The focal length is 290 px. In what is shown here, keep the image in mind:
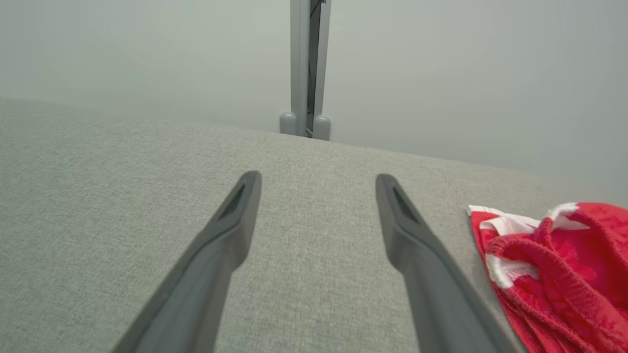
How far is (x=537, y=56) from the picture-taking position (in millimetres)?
488

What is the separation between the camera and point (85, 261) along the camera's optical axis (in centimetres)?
20.7

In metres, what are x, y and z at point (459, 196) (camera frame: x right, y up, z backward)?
(0.145, -0.020, -0.285)

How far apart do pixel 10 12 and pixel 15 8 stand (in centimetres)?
2.5

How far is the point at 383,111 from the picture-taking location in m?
0.613

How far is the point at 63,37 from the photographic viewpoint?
2.081 ft

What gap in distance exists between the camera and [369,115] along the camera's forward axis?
24.62 inches

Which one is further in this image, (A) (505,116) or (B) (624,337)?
(A) (505,116)

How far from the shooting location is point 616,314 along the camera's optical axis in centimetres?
15.0

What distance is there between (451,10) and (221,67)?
45.6 centimetres

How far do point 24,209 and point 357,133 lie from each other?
554 mm

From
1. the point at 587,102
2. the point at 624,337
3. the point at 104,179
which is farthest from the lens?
the point at 587,102

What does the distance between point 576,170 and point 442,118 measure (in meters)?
0.324

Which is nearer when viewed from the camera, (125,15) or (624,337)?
(624,337)

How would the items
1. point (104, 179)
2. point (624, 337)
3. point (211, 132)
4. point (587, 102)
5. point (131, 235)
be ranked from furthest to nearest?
1. point (587, 102)
2. point (211, 132)
3. point (104, 179)
4. point (131, 235)
5. point (624, 337)

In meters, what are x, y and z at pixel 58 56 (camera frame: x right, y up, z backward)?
(-0.604, 0.283, -0.668)

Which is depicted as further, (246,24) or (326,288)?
(246,24)

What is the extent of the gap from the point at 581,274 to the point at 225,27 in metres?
0.627

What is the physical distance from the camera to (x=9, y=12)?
2.029 feet

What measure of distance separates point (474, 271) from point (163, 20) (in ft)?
2.213

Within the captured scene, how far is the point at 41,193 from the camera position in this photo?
25.6 centimetres

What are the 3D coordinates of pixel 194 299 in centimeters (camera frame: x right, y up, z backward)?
(-2.6, -2.6, -6.4)

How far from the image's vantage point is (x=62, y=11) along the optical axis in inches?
23.47
